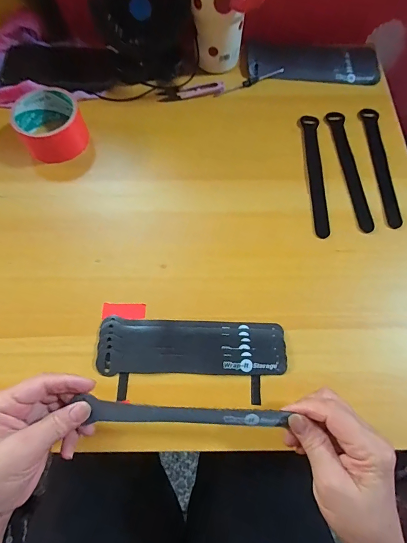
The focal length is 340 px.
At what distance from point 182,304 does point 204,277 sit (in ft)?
0.14

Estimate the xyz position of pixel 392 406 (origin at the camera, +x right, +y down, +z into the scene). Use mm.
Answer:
(193, 138, 341)

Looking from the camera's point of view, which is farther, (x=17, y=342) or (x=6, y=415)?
(x=17, y=342)

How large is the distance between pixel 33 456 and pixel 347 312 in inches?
13.17

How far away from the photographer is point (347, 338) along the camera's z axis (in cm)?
37.5

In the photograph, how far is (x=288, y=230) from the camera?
1.362ft

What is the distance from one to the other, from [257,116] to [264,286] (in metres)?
0.26

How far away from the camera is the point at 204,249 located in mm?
407

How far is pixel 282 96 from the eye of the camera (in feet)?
1.64

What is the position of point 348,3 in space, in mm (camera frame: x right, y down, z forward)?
(228, -422, 529)

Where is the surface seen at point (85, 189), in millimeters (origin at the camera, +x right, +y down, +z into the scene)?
(-156, -108, 443)

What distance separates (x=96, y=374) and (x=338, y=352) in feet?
0.86

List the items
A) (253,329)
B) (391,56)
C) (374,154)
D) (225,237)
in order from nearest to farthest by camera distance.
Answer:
(253,329) < (225,237) < (374,154) < (391,56)

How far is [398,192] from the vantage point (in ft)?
1.44

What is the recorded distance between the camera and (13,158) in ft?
1.53

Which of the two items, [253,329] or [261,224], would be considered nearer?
[253,329]

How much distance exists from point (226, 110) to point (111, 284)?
0.30 meters

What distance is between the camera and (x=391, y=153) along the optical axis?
0.47 m

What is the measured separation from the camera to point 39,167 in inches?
17.87

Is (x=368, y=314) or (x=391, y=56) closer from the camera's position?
(x=368, y=314)

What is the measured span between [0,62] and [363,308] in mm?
638

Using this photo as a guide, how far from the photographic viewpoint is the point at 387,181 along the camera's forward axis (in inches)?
17.58

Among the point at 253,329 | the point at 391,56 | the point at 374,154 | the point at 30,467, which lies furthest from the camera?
the point at 391,56
